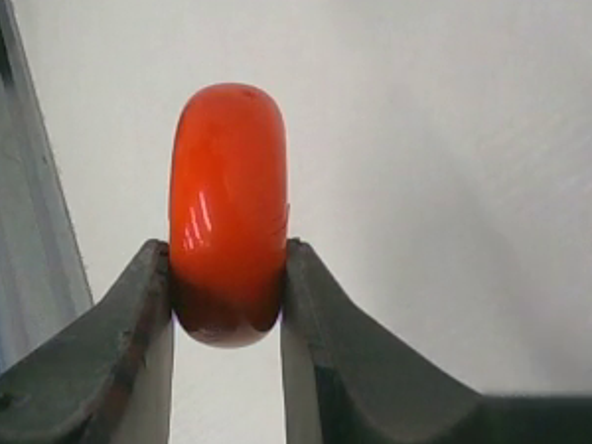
How long is the red disc from one end to the other? Measure in mm. Answer: 47
Am I right that the red disc is wider than 50mm? Answer: No
Give me the depth of the red disc. Measure in mm. Answer: 126
